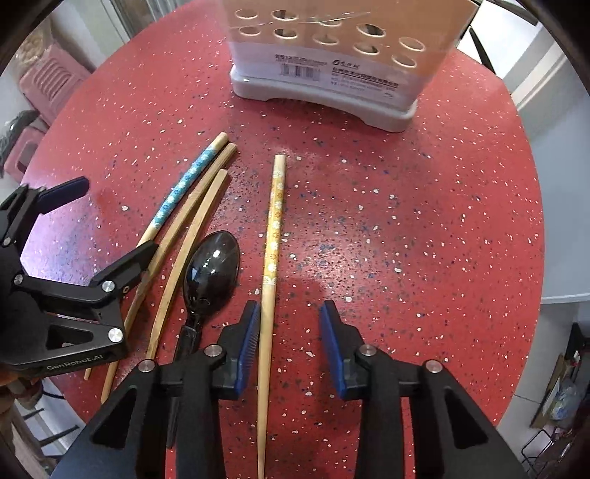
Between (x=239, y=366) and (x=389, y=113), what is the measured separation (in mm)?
179

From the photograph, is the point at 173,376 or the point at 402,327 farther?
the point at 402,327

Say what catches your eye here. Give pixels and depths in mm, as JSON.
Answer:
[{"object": "red speckled tabletop", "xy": [406, 221], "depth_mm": 139}, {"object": "blue-patterned chopstick", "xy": [181, 192], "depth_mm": 139}, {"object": "black spoon", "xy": [212, 265], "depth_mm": 126}, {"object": "yellow-patterned chopstick", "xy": [273, 236], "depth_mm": 132}, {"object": "white perforated utensil holder", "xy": [325, 66], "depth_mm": 110}]

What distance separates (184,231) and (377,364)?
5.22 inches

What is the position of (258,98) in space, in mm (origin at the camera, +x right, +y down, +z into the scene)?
(-25, -126, 154)

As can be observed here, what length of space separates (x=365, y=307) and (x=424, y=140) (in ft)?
0.487

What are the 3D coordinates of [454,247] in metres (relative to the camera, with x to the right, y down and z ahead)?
(0.122, -0.003, 0.136)

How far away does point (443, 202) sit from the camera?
0.466ft

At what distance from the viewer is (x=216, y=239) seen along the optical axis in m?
0.132

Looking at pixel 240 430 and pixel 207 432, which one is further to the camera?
pixel 240 430

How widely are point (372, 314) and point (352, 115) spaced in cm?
15.1

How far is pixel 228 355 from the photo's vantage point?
76 millimetres

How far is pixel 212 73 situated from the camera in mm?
168

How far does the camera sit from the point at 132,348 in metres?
0.123

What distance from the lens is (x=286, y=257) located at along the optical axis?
0.442 ft

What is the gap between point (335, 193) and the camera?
0.142 meters

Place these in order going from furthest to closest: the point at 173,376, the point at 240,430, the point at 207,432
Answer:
the point at 240,430 → the point at 173,376 → the point at 207,432

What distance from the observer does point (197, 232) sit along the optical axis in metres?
0.132
